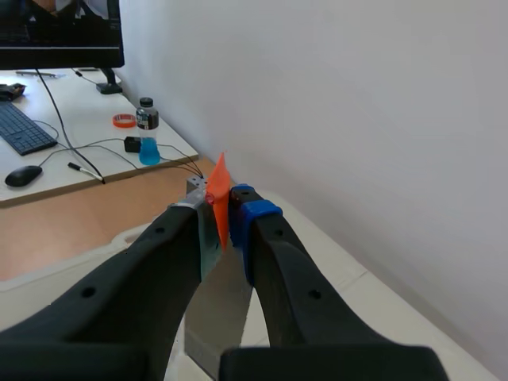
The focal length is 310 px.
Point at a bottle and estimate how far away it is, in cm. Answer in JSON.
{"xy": [147, 114], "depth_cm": 95.4}
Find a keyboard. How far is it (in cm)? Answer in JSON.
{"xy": [25, 136], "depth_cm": 106.1}
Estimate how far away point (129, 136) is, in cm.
118.9
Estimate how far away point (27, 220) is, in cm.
79.8
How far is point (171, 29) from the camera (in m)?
1.11
